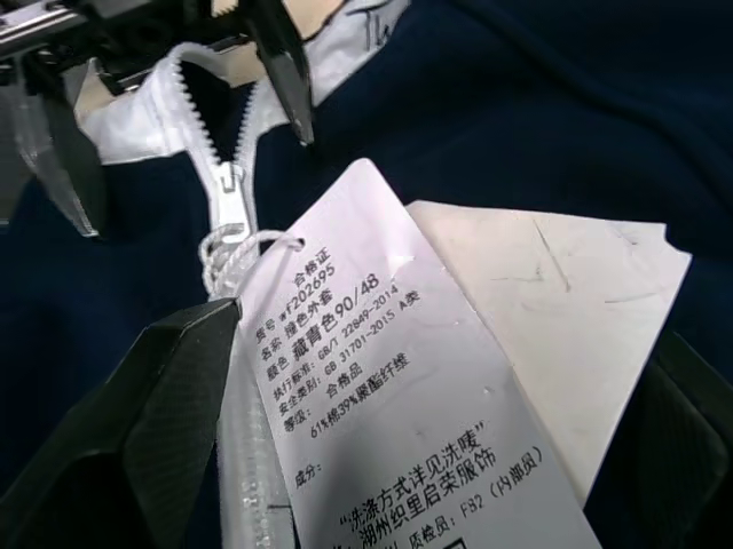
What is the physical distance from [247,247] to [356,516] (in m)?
0.080

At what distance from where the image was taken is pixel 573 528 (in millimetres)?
63

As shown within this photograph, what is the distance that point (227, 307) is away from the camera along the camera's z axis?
0.300ft

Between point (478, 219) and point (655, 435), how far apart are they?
52 mm

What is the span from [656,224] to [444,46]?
79 mm

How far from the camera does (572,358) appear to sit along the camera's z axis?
76 millimetres

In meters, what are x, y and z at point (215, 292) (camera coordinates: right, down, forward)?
(-0.042, 0.005, 0.130)

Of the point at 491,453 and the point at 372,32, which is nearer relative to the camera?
the point at 491,453

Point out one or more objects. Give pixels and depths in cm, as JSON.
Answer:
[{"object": "slider", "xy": [233, 190], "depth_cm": 14.8}]

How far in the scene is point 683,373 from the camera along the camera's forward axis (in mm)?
65

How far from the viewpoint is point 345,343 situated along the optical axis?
0.099 meters

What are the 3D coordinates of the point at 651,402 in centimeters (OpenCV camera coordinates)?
(4.3, 1.9, 6.7)

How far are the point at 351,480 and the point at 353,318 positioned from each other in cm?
3.3

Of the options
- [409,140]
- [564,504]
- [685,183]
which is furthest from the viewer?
[409,140]

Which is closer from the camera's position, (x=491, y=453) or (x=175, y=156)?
(x=491, y=453)

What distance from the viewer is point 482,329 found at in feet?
0.267

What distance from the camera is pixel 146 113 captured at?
6.28 inches

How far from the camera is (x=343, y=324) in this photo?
10.1 cm
